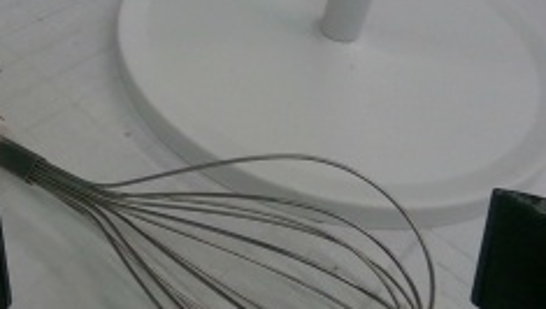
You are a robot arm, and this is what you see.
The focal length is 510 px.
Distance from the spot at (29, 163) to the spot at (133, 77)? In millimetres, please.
61 millimetres
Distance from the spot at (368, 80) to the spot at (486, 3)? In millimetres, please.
102 millimetres
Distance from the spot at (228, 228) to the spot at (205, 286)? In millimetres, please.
24 millimetres
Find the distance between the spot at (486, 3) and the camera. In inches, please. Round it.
11 inches
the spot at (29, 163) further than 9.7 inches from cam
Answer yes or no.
no
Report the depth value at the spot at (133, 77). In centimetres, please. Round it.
20 centimetres
